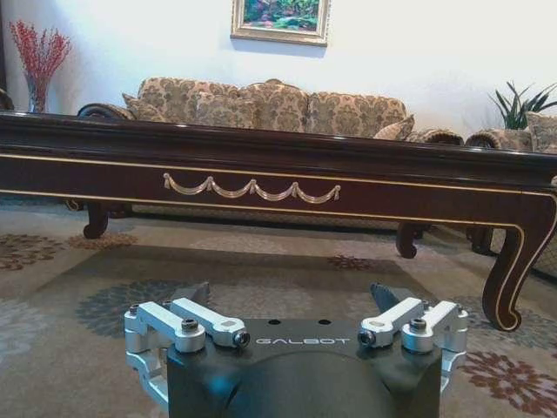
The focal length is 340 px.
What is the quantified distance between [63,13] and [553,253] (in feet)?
11.75

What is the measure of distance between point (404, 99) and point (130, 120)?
2.61m

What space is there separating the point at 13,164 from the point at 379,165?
93.7 centimetres

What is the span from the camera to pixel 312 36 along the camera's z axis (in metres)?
2.78

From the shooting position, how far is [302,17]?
275.8 cm

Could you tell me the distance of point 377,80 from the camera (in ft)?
9.34

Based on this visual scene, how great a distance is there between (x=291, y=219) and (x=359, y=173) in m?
1.22

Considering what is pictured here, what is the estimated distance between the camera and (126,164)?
868 millimetres

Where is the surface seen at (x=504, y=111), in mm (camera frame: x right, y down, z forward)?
(1933, -844, 2832)

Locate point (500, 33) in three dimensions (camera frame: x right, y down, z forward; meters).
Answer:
(1.888, -1.483, 2.809)

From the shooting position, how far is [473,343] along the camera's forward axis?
0.90 metres

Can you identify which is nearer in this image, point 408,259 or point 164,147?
point 164,147

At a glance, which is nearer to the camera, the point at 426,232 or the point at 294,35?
the point at 426,232

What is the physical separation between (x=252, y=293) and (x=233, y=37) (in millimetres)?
2378

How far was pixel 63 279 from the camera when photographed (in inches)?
44.32

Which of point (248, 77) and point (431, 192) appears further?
point (248, 77)

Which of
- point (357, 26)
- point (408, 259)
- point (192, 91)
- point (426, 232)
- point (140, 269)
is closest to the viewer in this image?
point (140, 269)

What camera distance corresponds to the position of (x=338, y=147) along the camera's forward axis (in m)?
0.86

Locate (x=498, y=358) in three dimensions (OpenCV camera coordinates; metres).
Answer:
(0.559, 0.366, 0.841)

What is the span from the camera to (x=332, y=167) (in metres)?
0.88

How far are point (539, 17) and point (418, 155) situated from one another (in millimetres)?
3033

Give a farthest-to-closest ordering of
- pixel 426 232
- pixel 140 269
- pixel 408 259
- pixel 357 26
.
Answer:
pixel 357 26
pixel 426 232
pixel 408 259
pixel 140 269

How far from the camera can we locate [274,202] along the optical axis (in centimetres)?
89.7
